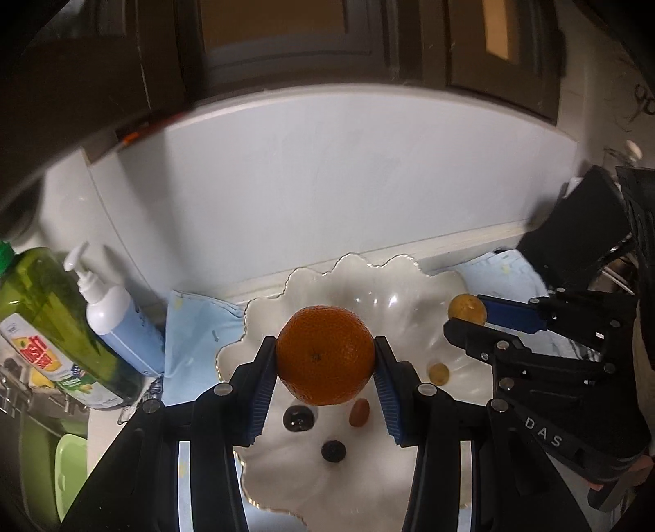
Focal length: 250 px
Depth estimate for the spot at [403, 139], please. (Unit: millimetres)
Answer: 216
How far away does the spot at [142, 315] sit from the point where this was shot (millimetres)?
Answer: 223
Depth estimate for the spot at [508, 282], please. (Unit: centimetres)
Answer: 30.6
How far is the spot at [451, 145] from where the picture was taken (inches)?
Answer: 9.1
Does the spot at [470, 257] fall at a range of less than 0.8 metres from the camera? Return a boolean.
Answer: True
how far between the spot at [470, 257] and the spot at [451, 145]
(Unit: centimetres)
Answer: 18.8
